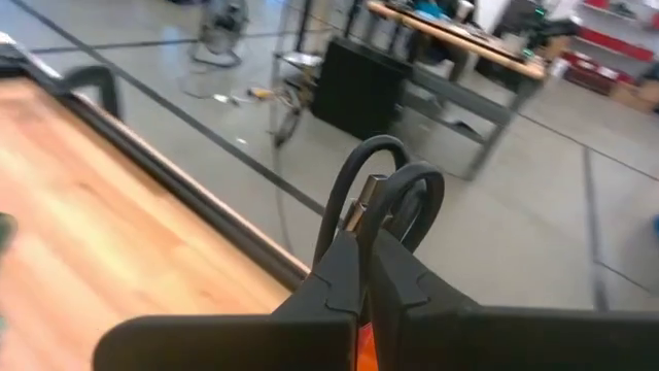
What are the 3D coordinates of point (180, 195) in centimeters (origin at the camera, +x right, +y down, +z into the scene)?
(-18.5, 1.0, 42.1)

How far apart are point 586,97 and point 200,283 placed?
22.354 ft

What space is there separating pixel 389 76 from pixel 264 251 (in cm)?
206.6

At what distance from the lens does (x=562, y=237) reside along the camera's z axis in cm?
225.4

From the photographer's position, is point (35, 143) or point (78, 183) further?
point (35, 143)

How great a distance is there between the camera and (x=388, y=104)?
2317mm

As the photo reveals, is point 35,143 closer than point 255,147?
Yes

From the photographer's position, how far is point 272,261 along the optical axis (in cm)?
37.3

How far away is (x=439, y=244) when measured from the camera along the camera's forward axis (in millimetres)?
1846

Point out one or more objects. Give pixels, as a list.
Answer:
- looped black cable (383, 186)

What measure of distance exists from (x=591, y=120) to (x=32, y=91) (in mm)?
5986

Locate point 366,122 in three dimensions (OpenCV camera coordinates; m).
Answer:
(0.285, -0.476, 2.442)

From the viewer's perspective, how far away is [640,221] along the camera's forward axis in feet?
9.061

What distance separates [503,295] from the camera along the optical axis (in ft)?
5.520

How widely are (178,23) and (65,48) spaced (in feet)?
4.159

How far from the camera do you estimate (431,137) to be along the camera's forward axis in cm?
288.8

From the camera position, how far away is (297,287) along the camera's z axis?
359mm

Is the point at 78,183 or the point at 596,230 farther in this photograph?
the point at 596,230
